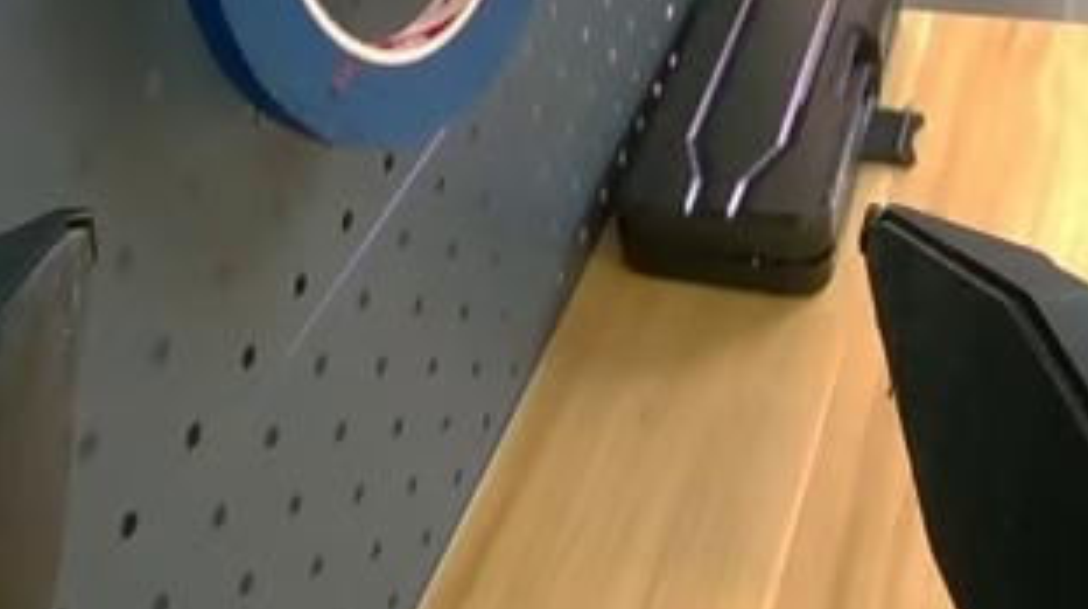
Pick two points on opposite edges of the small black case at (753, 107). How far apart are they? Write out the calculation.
True span: about 11.5 cm
Edge pixels: (660, 92), (912, 134)
Span in the image = sqrt((912 - 660)^2 + (134 - 92)^2) = 255 px
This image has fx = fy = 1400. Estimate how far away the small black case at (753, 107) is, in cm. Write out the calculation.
Distance from the camera = focal length * true span / span in the image = 1400 * 11.5 / 255 = 63.1 cm
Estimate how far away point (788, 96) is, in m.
0.601
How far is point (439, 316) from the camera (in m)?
0.425
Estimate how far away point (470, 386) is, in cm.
45.8
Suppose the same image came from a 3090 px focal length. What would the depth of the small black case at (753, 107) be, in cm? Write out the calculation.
Distance from the camera = focal length * true span / span in the image = 3090 * 11.5 / 255 = 139.4 cm
